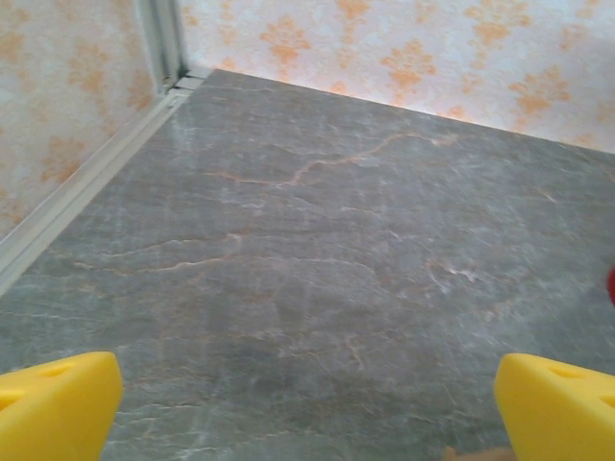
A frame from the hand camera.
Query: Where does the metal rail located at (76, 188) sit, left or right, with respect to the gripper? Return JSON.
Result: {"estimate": "left"}
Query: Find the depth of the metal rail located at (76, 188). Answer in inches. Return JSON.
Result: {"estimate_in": 12.7}
